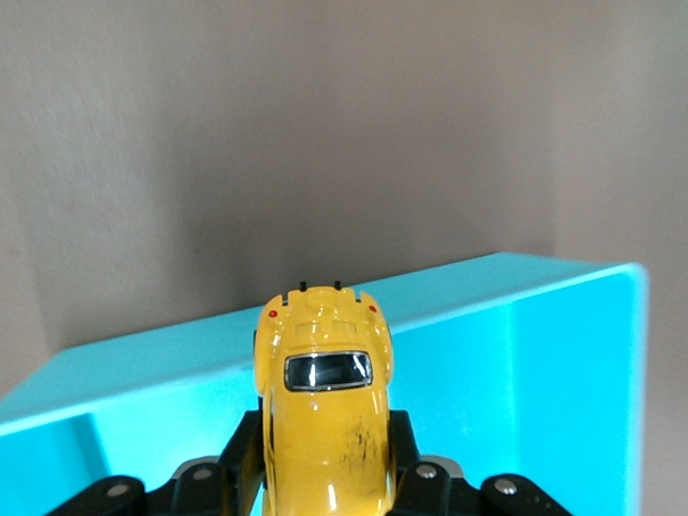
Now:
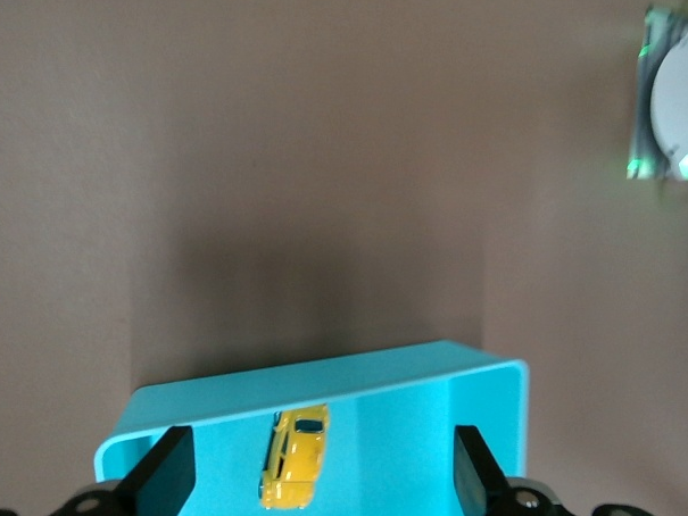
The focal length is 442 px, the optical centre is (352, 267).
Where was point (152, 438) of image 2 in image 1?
[96, 415]
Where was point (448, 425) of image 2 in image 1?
[507, 368]
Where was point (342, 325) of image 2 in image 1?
[351, 242]
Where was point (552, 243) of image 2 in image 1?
[642, 109]
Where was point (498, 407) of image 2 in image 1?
[580, 340]
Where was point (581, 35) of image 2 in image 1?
out of view
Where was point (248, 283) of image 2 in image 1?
[205, 189]
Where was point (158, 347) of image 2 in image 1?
[85, 290]
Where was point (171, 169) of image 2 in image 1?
[52, 12]
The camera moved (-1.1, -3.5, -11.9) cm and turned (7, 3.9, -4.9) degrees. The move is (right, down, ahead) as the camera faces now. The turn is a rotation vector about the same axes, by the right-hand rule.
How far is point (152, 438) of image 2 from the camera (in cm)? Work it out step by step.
Same point in image 1: (96, 415)
Lens distortion: small
With the camera's turn undone = (96, 415) rotated by (-7, -3.9, 4.9) degrees = (25, 460)
Parallax in x = 25 - 152 = -127 px
Pixels from centre = 25 - 352 = -327 px
Depth = (focal length * move right - pixels from centre * move ahead) / parallax = (442 * (-1.1) - (-327) * (-11.9)) / (-127) = (-486.2 - 3891.3) / (-127) = -4377.5 / (-127) = 34.5 cm
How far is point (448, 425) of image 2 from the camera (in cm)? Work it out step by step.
Same point in image 1: (507, 368)
Lens distortion: small
With the camera's turn undone = (507, 368) rotated by (-7, -3.9, 4.9) degrees = (468, 436)
Parallax in x = 468 - 448 = 20 px
Pixels from centre = 468 - 352 = 116 px
Depth = (focal length * move right - pixels from centre * move ahead) / parallax = (442 * (-1.1) - 116 * (-11.9)) / 20 = (-486.2 - (-1380.4)) / 20 = 894.2 / 20 = 44.7 cm
